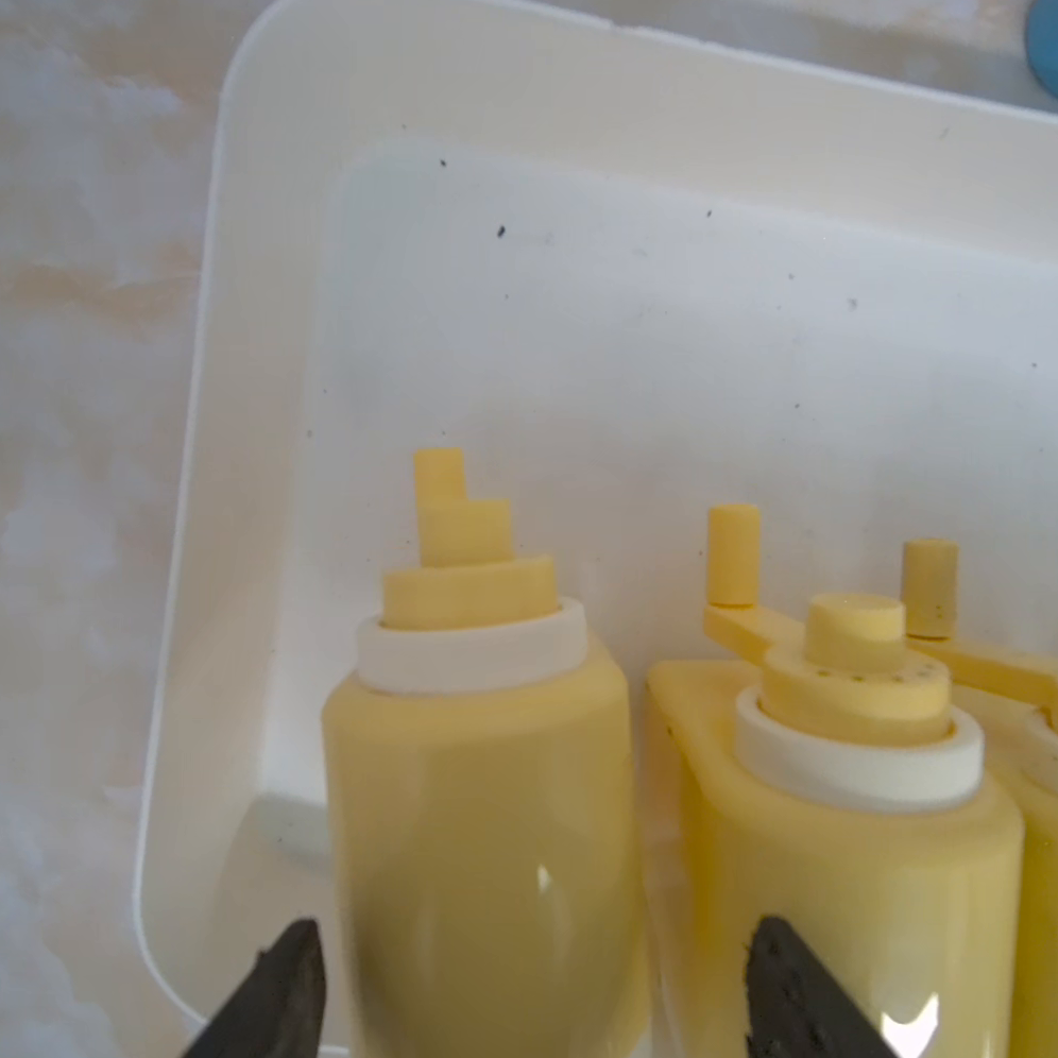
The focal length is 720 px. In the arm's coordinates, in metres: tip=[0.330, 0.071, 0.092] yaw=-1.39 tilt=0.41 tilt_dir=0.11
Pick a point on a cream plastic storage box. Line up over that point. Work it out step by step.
Cream plastic storage box: pixel (747, 302)
Where the gripper would land: (544, 963)
Error right in the picture ~ 0.051 m
Error up in the picture ~ 0.102 m
Picture right, in the arm's axes = (cos(yaw), sin(yaw)) = (cos(-1.39), sin(-1.39)) = (0.180, -0.984)
Picture up, in the arm's axes = (-sin(yaw), cos(yaw)) = (0.984, 0.180)
Move = error right * picture right + error up * picture up = 0.051 * (0.180, -0.984) + 0.102 * (0.984, 0.180) = (0.110, -0.032) m
New position = tip + move = (0.330, 0.071) + (0.110, -0.032) = (0.440, 0.039) m
Distance to move = sqrt(0.110**2 + (-0.032)**2) = 0.115 m
Lined up to begin with (within 0.02 m)? 0.115 >= 0.02, so no
